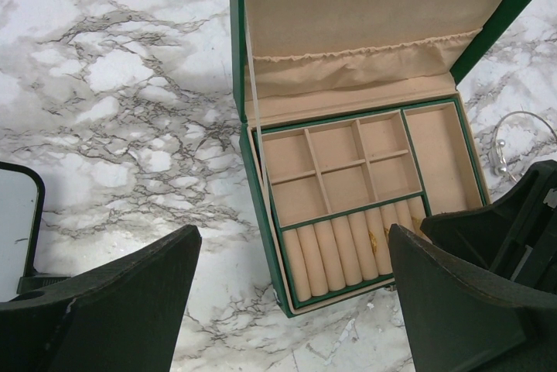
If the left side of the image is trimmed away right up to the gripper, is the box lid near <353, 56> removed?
no

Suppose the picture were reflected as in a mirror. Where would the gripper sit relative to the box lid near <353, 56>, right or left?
right

